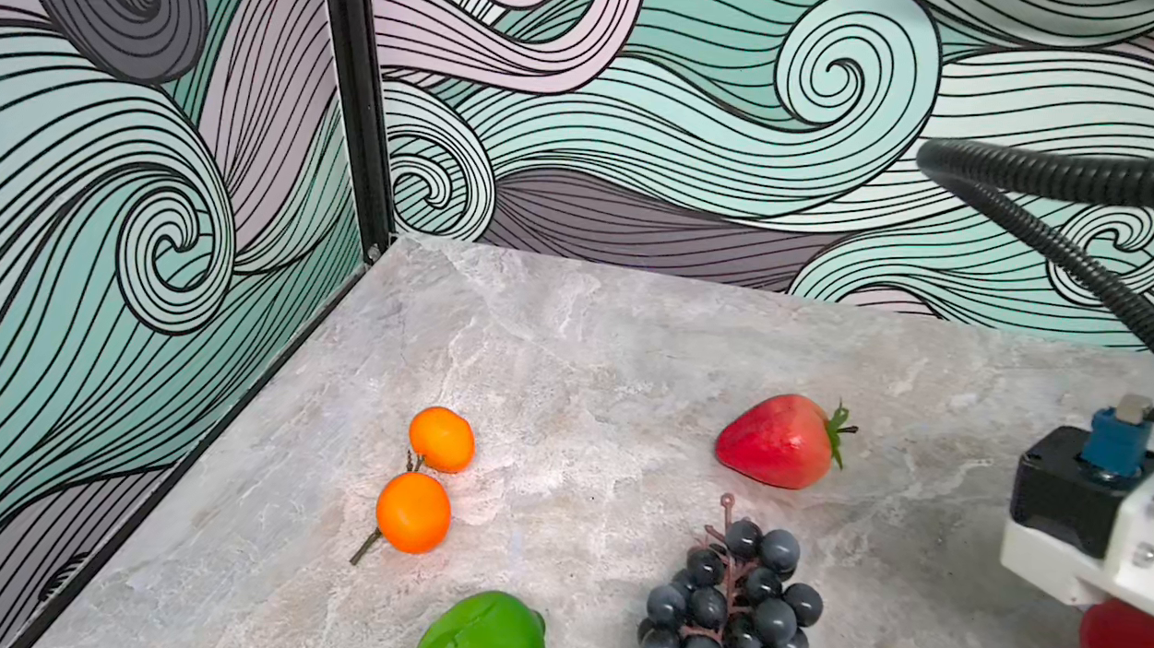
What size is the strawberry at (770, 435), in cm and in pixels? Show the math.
Actual size ~ 7.1 cm
Opposite edges: (729, 425), (839, 454)
Apparent size = sqrt((839 - 729)**2 + (454 - 425)**2) = 114 px
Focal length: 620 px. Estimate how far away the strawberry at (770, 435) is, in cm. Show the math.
Distance = focal length * actual size / apparent size = 620 * 7.1 / 114 = 38.6 cm
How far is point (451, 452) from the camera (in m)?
0.393
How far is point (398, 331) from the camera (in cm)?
53.7
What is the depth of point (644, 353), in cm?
53.2
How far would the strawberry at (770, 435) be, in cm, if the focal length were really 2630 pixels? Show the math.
Distance = focal length * actual size / apparent size = 2630 * 7.1 / 114 = 163.8 cm
